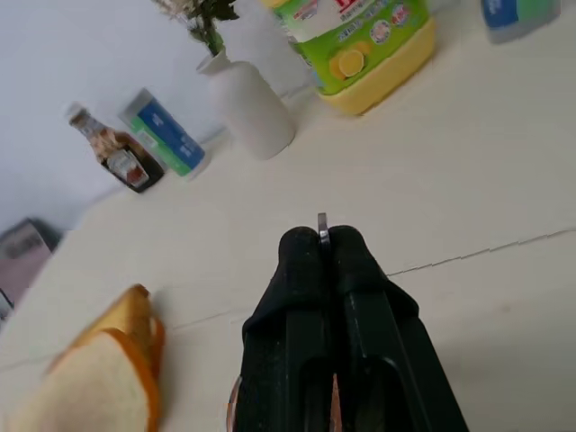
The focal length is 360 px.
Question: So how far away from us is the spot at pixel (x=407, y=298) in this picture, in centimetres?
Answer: 6.8 cm or so.

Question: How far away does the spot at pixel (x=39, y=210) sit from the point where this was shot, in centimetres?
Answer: Looks like 87.6 cm.

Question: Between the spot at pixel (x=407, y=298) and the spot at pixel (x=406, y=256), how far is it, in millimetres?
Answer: About 198 mm.

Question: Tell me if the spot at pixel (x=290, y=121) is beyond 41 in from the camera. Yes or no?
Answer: no

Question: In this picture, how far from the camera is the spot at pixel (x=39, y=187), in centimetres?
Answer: Roughly 81.9 cm from the viewpoint.

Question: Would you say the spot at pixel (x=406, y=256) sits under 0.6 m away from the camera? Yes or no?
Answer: yes

